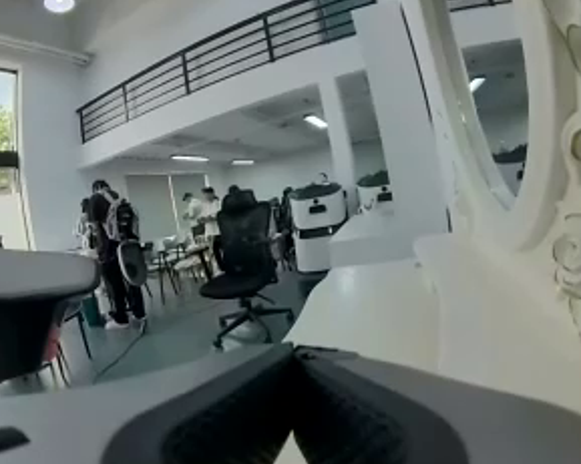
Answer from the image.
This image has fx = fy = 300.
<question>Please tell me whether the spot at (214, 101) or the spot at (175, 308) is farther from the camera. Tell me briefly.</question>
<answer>The spot at (214, 101).</answer>
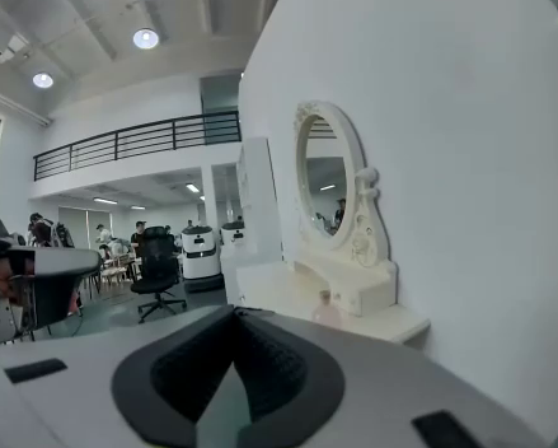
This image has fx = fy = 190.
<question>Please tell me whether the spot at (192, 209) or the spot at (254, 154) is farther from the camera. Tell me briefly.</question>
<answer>The spot at (192, 209).</answer>
